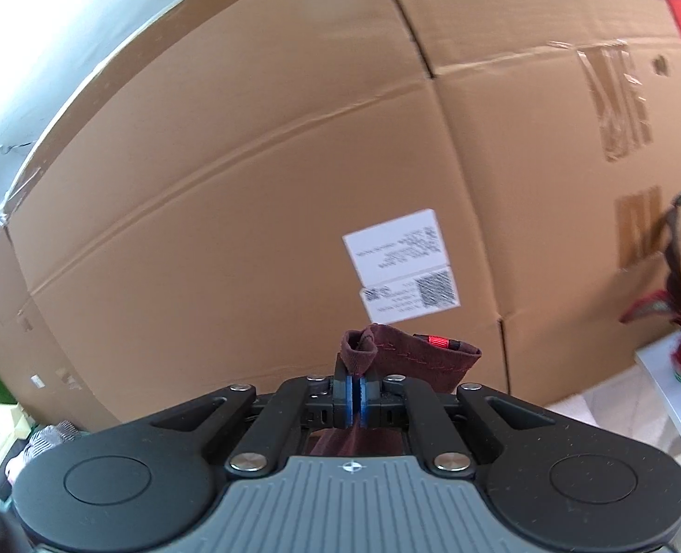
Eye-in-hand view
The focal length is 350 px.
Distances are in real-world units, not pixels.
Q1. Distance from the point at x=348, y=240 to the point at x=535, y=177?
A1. 15.6 cm.

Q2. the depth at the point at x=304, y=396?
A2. 9.0 cm.

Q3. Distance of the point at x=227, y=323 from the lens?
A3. 32.8 cm.

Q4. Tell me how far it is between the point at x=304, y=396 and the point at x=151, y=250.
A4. 28.4 cm.

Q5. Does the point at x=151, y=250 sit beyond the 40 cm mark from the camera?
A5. Nope.

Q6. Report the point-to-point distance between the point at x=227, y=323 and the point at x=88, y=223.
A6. 20.5 cm.

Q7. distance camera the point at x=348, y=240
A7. 27.1 cm.

